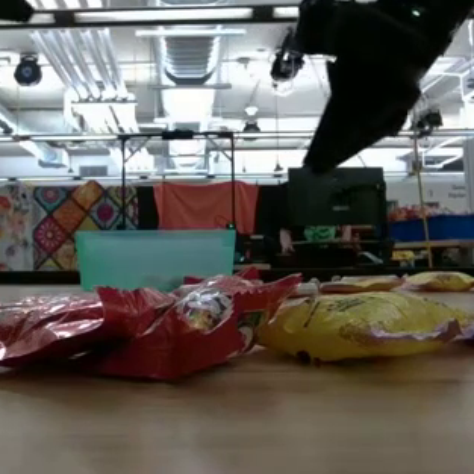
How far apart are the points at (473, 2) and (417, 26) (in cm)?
10.7
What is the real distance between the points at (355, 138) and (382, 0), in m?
0.108
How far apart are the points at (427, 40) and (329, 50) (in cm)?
8.2
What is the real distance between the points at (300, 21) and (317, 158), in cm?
11.6
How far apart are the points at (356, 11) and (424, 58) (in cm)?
9.1
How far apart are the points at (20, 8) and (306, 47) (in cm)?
25.2
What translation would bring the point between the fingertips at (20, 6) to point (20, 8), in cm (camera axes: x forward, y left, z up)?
0.8, 0.2, 0.2
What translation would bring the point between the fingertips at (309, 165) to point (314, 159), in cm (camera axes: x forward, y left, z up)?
-2.3, 0.3, 0.3
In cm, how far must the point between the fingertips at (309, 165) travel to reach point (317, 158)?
2.5
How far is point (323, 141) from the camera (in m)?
0.380
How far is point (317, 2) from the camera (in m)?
0.382
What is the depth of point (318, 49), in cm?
43.3
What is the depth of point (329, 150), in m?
0.378
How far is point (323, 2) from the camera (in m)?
0.380
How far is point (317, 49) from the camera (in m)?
0.434
